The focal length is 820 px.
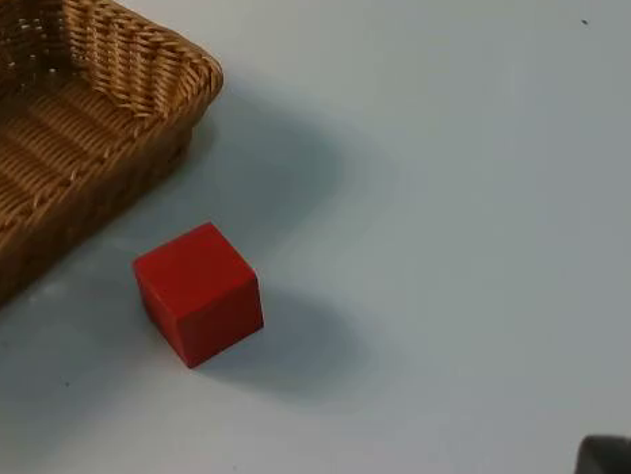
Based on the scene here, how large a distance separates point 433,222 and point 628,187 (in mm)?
131

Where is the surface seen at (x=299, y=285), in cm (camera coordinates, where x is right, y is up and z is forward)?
(-0.9, -2.8, 48.6)

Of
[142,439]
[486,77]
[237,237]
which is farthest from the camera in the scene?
[486,77]

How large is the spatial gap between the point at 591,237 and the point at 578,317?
2.51 inches

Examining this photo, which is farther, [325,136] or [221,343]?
[325,136]

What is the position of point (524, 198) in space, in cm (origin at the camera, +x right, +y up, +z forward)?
(13.4, 2.5, 53.1)

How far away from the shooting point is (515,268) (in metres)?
0.492

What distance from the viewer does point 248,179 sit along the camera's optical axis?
545 mm

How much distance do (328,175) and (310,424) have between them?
18.6 cm

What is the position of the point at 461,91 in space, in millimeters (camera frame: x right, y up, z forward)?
(105, 105, 604)

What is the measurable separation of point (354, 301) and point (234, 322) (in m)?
0.075

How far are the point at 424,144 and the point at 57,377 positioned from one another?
283mm

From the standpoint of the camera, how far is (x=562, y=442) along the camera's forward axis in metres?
0.416

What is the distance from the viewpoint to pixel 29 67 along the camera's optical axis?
2.000 ft

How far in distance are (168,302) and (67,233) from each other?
11.0cm

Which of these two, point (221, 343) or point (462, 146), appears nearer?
point (221, 343)

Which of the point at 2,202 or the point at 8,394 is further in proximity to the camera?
the point at 2,202

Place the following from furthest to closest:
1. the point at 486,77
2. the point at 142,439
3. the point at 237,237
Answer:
the point at 486,77, the point at 237,237, the point at 142,439

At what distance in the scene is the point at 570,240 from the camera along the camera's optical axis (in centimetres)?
50.7

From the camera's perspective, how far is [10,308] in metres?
0.475

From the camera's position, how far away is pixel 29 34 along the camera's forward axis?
1.989 ft

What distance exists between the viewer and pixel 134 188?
20.53 inches

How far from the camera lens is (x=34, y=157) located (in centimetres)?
55.6
